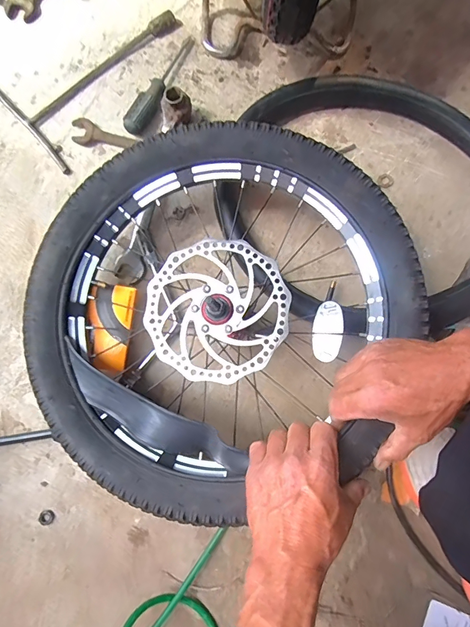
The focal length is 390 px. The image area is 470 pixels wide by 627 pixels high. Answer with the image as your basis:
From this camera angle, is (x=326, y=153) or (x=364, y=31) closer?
(x=326, y=153)

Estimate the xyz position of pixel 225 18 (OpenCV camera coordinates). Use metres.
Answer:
(-0.011, -0.484, 0.690)

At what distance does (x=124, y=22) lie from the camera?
2.206 ft

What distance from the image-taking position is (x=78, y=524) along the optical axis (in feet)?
1.65

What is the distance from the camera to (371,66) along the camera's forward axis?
66.9 cm

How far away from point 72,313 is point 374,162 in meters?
0.49

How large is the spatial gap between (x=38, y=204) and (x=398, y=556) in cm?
70.0

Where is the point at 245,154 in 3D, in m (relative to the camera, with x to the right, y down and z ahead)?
(0.014, -0.181, 0.470)

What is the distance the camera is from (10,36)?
0.66 metres

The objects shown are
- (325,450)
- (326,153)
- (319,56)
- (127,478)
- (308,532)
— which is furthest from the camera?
(319,56)

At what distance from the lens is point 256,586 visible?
0.28 meters

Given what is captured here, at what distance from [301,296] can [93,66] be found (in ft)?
1.58

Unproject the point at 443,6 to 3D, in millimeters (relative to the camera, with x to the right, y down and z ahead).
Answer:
(368, -533, 705)

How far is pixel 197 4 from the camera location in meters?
0.69

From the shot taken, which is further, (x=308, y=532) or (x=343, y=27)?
(x=343, y=27)

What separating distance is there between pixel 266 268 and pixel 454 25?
1.957 feet

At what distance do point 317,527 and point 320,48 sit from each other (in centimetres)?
71.2

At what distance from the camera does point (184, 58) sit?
0.66 m

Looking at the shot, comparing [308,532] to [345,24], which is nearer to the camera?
[308,532]

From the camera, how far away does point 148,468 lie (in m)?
0.42

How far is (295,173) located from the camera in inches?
18.13

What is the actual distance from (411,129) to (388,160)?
0.255 feet

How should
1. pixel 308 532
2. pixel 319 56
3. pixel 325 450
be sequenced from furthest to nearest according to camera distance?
1. pixel 319 56
2. pixel 325 450
3. pixel 308 532
